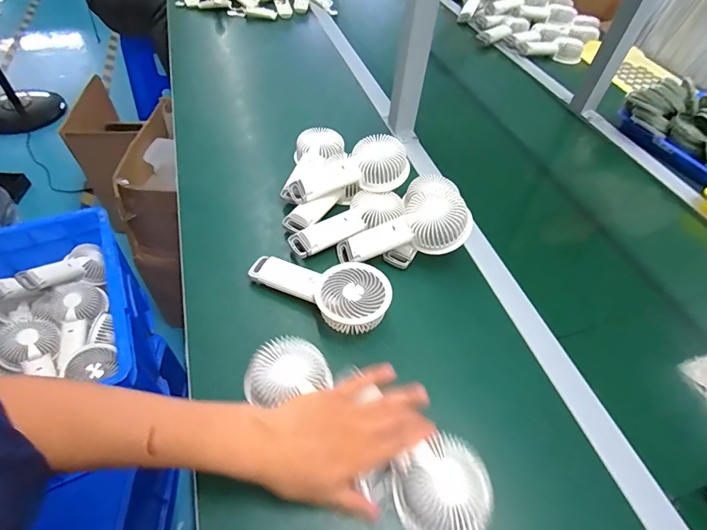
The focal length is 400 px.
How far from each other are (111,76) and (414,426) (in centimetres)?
249.8

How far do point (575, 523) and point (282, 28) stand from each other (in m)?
1.192

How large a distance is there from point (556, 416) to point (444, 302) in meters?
0.187

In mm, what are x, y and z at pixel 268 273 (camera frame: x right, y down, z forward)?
(-109, 11, 506)

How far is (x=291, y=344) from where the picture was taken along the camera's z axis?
428 mm

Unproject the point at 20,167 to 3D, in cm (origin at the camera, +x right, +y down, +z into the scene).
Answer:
(-140.2, -41.1, 167.0)

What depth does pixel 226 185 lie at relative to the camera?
33.64 inches

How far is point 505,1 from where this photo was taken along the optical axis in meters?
1.125

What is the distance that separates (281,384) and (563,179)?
0.890 m

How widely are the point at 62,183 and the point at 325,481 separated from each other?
1841mm

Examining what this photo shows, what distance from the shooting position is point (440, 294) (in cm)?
55.2

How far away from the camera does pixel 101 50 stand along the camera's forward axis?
221.7cm

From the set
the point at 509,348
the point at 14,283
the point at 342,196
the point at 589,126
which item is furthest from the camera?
the point at 589,126

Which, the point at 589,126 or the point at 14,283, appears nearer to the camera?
the point at 14,283

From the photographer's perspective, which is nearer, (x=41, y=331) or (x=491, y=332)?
(x=491, y=332)

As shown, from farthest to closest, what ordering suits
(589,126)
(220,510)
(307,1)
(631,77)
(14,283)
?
(307,1), (631,77), (589,126), (14,283), (220,510)

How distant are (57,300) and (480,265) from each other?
711mm

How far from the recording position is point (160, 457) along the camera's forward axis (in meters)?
0.309

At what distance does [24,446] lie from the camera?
0.850 feet

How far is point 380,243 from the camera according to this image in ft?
1.749

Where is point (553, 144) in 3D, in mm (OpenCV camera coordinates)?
(478, -289, 950)

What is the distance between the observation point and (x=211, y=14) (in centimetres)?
108.8

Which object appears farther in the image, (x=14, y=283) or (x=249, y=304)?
(x=249, y=304)
